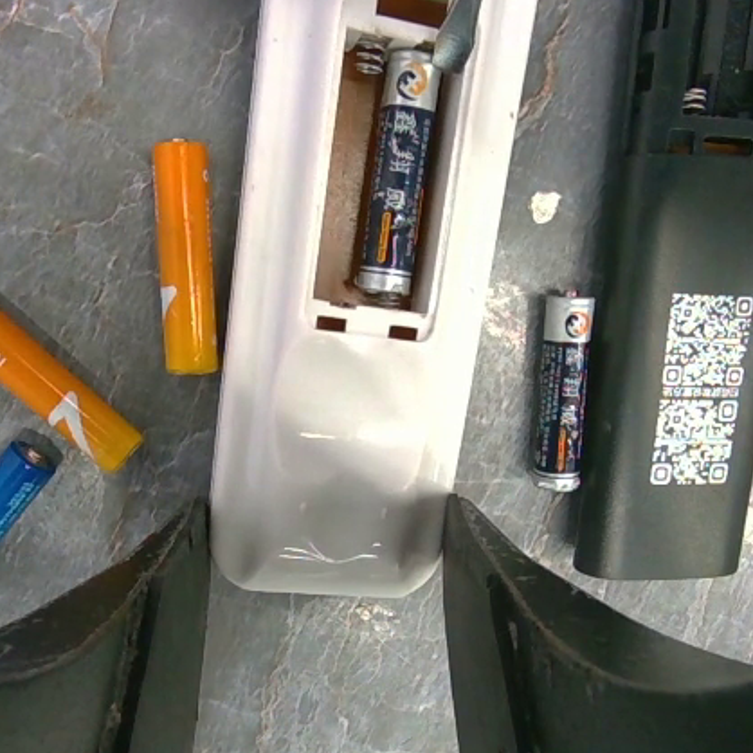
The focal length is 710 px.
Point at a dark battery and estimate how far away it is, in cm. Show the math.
Location: (562, 382)
Endpoints: (553, 488), (569, 296)
Size in pixels = √((569 - 553)² + (488 - 296)²) = 193 px
Actual size ≈ 4.1 cm
Distance = focal length · actual size / size in pixels = 710 · 4.1 / 193 = 15.1 cm
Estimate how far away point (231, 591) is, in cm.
15.7
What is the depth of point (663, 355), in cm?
14.5
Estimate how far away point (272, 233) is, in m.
0.126
